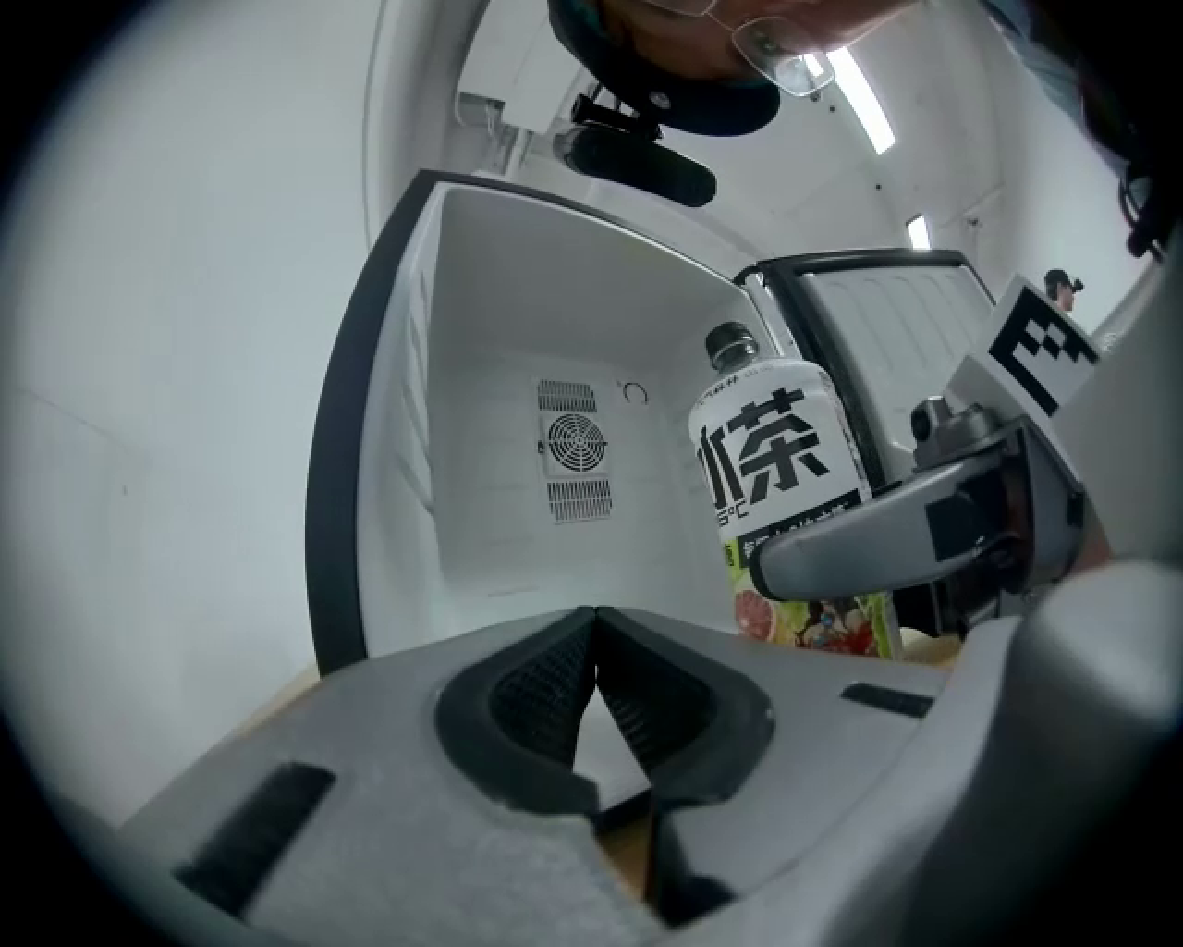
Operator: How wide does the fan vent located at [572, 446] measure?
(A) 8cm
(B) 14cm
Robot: A
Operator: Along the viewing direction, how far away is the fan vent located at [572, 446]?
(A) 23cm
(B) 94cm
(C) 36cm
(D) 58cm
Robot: C
